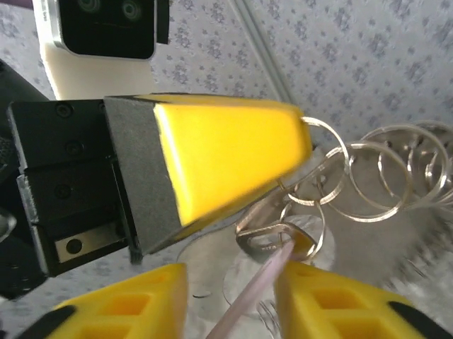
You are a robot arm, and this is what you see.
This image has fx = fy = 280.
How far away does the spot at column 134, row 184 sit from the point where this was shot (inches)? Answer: approx. 3.7 in
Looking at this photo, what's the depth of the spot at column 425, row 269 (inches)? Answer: approx. 18.5 in
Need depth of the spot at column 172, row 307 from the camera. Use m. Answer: approx. 0.075 m
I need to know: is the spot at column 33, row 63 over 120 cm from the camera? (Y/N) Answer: N
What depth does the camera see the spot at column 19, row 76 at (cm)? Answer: approx. 17.0 cm
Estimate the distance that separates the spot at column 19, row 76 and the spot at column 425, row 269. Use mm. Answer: approx. 603 mm
